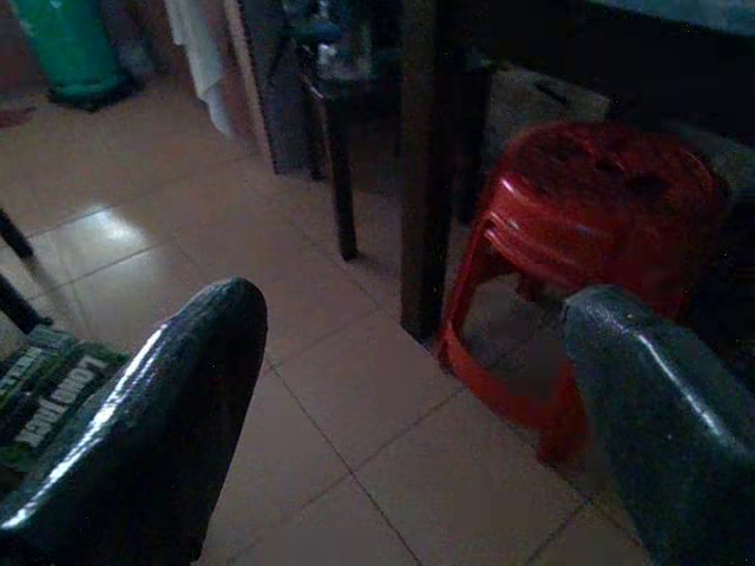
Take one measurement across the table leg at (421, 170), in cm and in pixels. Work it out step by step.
Physical size ≈ 7.8 cm
Opposite edges: (402, 170), (452, 171)
Apparent size = √((452 - 402)² + (171 - 170)²) = 50 px
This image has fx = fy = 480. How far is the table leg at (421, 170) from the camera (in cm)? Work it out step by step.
Distance from the camera = focal length × physical size / apparent size = 480 × 7.8 / 50 = 74.9 cm
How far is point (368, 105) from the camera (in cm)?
94.3
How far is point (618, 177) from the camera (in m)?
0.61
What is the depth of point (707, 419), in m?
0.06
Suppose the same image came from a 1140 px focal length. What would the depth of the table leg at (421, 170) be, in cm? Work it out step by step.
Distance from the camera = focal length × physical size / apparent size = 1140 × 7.8 / 50 = 177.8 cm
